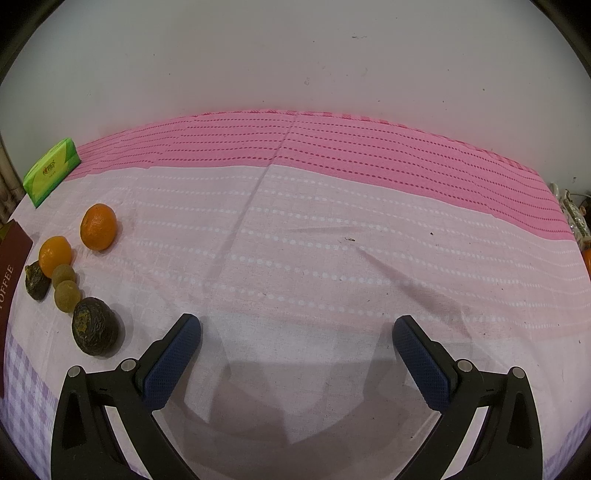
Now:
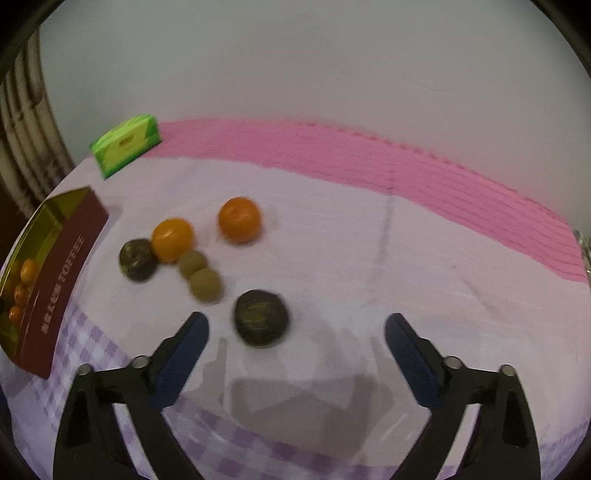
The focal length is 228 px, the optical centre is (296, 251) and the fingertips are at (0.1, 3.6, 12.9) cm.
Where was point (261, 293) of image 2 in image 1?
[89, 301]
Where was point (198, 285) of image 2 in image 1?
[58, 298]
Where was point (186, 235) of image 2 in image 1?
[64, 251]
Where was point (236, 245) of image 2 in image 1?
[98, 253]
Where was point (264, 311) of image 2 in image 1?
[87, 319]
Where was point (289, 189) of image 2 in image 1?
[159, 184]
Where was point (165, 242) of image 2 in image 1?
[45, 261]
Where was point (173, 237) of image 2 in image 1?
[51, 256]
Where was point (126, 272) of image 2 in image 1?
[29, 293]
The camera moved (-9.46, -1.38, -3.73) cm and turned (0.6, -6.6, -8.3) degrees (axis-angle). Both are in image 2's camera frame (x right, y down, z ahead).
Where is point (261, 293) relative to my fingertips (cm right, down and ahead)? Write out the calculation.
Same point in image 1: (89, 301)
Lens distortion: too large to triangulate
Estimated depth: about 14.0 cm
Right of the camera = (x - centre x) * depth / focal length = (261 - 296) * 14.0 / 228 = -2.1 cm
Down from the camera = (y - centre y) * depth / focal length = (293 - 251) * 14.0 / 228 = 2.6 cm
From the fingertips = (right, down, depth) - fingertips = (-2.1, 2.6, 14.0) - (0.1, 3.6, 12.9) = (-2.2, -1.0, 1.1) cm
Between the fingers? maybe
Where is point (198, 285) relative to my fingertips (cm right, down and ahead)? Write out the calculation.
Same point in image 1: (58, 298)
Lens distortion: too large to triangulate
Estimated depth: about 14.8 cm
Right of the camera: about -6.8 cm
Down from the camera: about 2.4 cm
From the fingertips = (right, down, depth) - fingertips = (-6.8, 2.4, 14.8) - (0.1, 3.6, 12.9) = (-6.9, -1.2, 1.9) cm
Between the fingers? no
